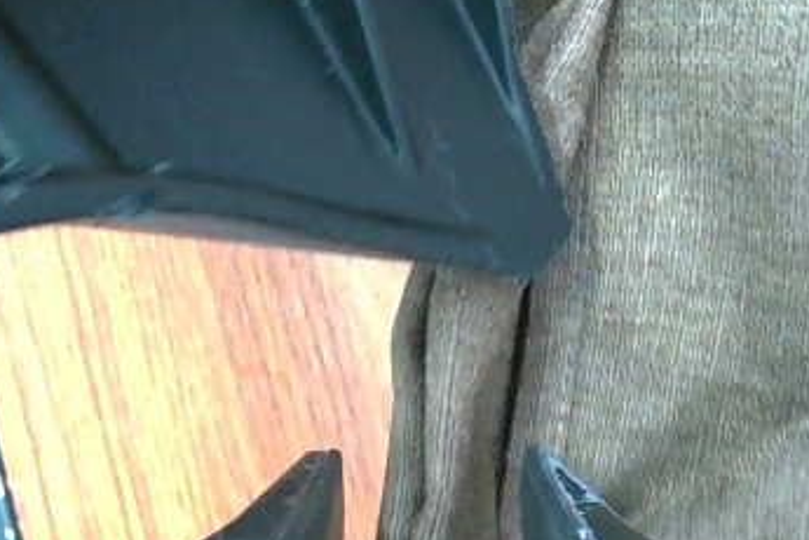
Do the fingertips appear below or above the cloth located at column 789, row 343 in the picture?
below

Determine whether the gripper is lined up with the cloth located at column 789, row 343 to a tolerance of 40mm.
nope

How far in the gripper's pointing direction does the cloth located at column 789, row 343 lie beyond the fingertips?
0.9cm

